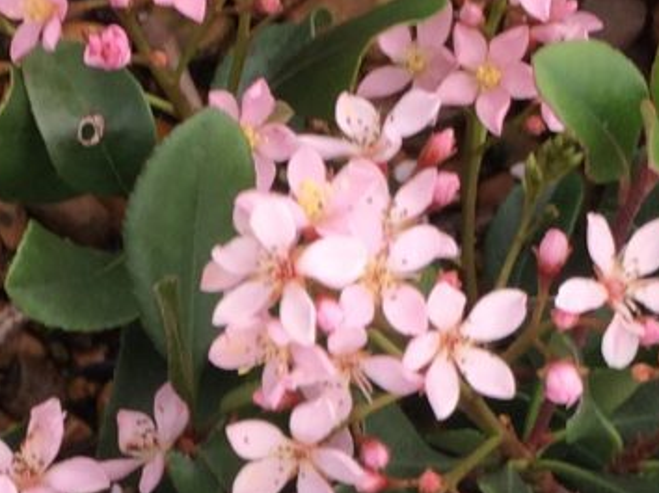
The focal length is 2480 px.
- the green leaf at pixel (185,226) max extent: 4.6 centimeters
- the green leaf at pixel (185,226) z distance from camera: 40.1 centimeters
